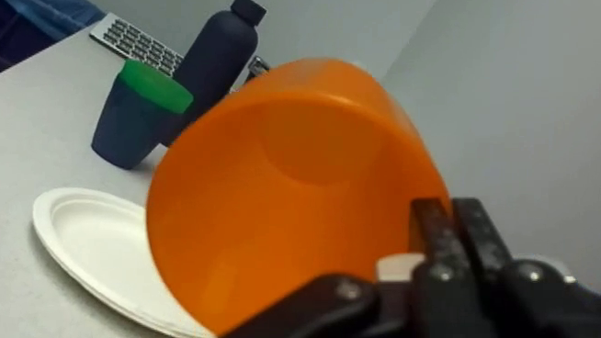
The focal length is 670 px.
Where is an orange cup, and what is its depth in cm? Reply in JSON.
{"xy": [295, 216], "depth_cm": 19.8}
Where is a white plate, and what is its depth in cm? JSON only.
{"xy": [90, 225], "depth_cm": 51.8}
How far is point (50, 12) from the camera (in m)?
1.44
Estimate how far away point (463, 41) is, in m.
1.53
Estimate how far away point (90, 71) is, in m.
0.99
